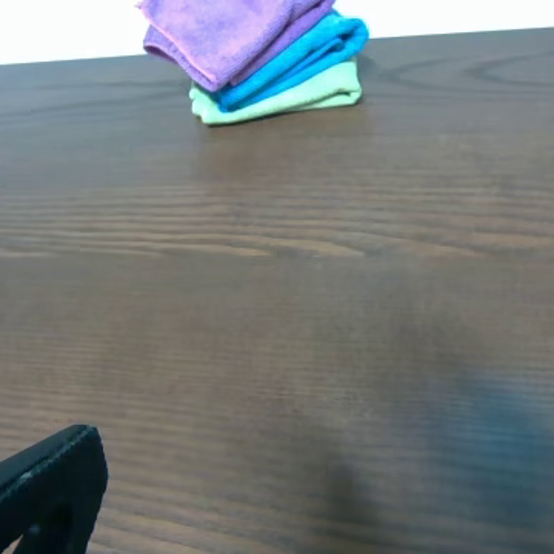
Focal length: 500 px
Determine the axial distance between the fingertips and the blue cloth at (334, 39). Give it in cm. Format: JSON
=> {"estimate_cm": 41.9}
